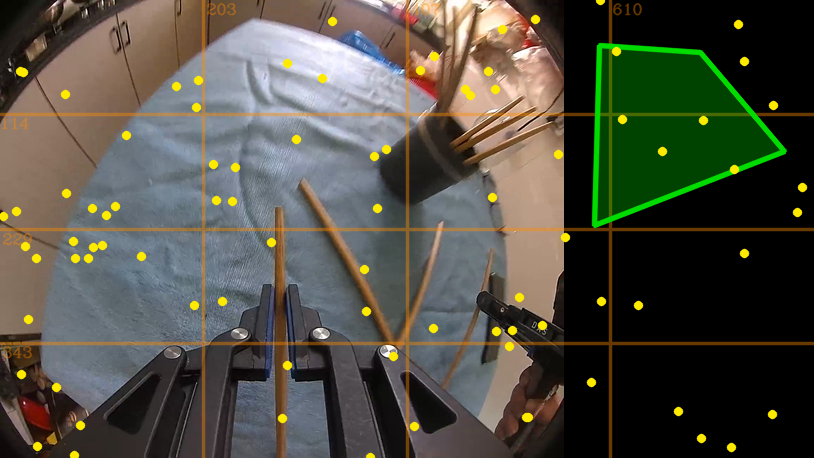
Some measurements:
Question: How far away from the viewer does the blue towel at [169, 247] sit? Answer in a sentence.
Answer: In this image, the depth of the blue towel at [169, 247] is roughly 15.8 centimeters.

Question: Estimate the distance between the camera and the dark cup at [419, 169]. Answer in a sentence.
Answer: The dark cup at [419, 169] is at a depth of 17.8 centimeters.

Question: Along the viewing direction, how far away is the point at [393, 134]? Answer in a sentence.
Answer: The distance between the lens and the point at [393, 134] is 26.3 centimeters.

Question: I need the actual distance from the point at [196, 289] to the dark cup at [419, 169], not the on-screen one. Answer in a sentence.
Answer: Measured point to point, the point at [196, 289] and the dark cup at [419, 169] are 23.2 centimeters apart.

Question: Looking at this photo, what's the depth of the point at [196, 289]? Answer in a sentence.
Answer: The distance between the lens and the point at [196, 289] is 15.4 centimeters.

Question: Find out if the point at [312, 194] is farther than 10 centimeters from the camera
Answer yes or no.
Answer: Yes.

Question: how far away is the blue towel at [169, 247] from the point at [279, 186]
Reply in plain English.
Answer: Straight-line distance, the point at [279, 186] to the blue towel at [169, 247]: 10.9 centimeters.

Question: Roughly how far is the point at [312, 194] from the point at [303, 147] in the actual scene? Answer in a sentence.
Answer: A string stretched from the point at [312, 194] to the point at [303, 147] would measure 5.9 centimeters.

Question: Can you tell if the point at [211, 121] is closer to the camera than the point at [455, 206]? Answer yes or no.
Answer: Yes.

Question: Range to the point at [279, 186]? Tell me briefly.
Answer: The depth of the point at [279, 186] is 19.4 centimeters.

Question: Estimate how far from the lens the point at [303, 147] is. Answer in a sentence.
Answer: In camera coordinates, the point at [303, 147] has a depth of 21.4 centimeters.

